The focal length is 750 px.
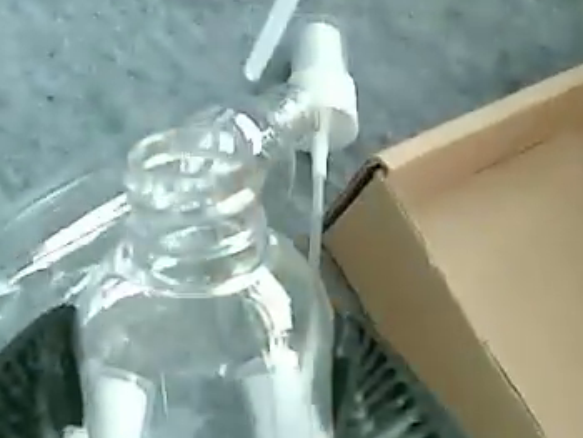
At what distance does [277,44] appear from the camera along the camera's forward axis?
9.73 inches

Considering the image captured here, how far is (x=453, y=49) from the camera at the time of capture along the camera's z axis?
273mm

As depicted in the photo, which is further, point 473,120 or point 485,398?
point 473,120

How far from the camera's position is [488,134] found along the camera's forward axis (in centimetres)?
21.1

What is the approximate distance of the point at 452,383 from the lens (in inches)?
7.44

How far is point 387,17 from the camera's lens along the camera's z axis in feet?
0.883

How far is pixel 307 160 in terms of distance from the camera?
0.229 metres

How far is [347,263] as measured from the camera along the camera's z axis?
210mm

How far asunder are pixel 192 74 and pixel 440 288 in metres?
0.103

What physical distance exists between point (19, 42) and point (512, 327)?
16.7 cm

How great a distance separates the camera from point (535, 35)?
0.954 ft

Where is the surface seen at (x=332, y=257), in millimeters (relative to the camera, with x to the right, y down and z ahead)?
(12, 11, 217)

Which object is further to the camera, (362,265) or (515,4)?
(515,4)

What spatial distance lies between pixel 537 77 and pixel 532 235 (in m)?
0.068

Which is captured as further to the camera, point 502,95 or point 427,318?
point 502,95

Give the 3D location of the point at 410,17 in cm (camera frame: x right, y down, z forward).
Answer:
(4.3, -7.3, 27.3)

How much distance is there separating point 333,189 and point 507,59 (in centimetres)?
9.6
